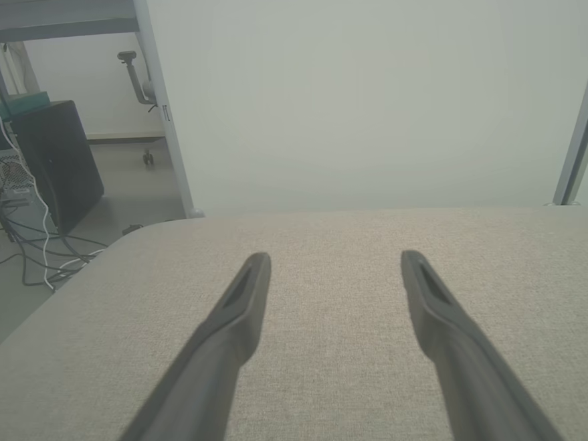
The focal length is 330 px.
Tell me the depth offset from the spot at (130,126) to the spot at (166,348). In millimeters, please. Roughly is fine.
approximately -2564 millimetres

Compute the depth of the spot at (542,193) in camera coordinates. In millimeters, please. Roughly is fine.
approximately 766 millimetres

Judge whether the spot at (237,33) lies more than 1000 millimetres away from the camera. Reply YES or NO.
NO

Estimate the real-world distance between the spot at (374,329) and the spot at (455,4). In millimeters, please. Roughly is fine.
approximately 683 millimetres

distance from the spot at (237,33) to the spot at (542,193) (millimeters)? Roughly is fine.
approximately 817 millimetres

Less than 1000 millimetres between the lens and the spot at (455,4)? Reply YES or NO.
YES

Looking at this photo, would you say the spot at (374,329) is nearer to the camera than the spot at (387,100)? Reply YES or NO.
YES

